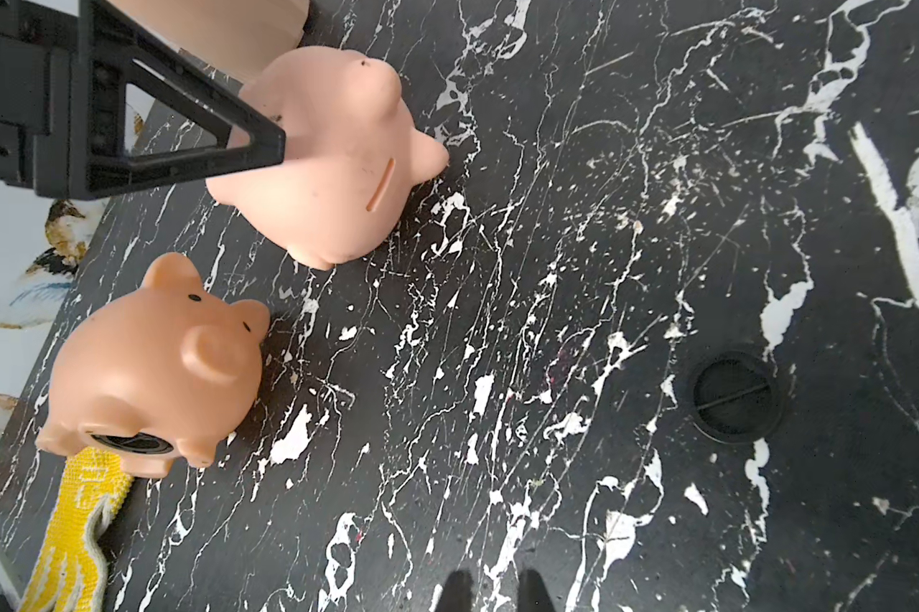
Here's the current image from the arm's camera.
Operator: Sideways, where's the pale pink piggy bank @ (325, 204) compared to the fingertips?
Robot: left: 0.094 m
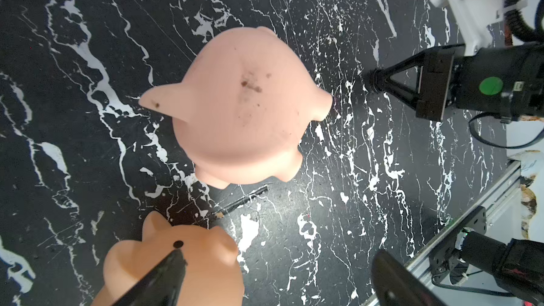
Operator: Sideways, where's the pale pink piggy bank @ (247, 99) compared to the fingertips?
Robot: left: 0.020 m
